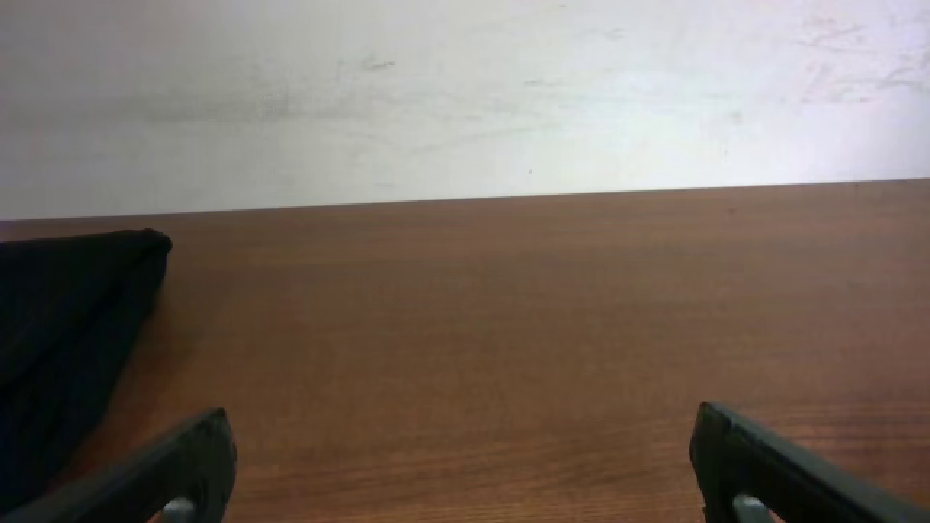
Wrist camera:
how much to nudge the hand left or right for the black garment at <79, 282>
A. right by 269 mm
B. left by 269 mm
B.
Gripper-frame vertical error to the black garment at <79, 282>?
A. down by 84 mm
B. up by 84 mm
A.
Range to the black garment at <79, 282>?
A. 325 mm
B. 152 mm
A.
